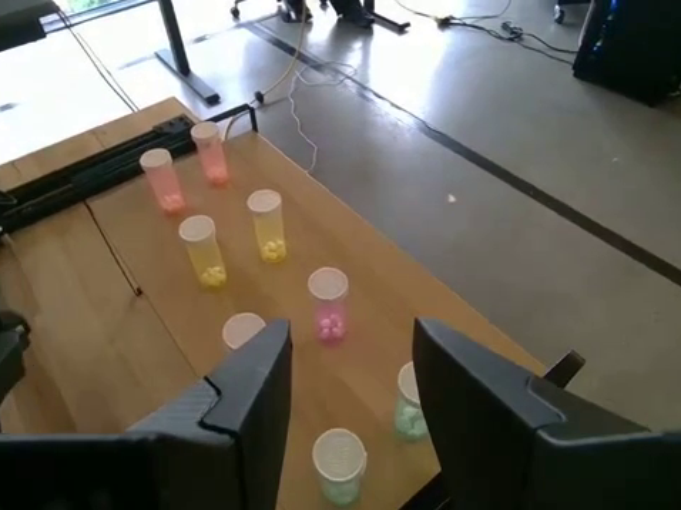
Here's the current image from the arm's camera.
Input: Which direction, as seen by the camera, would carry the white cap @ (x=339, y=453) away from the pink bottle @ (x=207, y=134) rather than toward it: right or left?
Output: Right.
Input: Counting objects from the left edge of the photo, would the pink bottle @ (x=207, y=134) be counted before the white cap @ (x=339, y=453)?
Output: Yes.
Input: Which of the white cap @ (x=339, y=453) or the pink bottle @ (x=207, y=134) could the wrist camera touch with a longer straight move?
Output: The pink bottle.
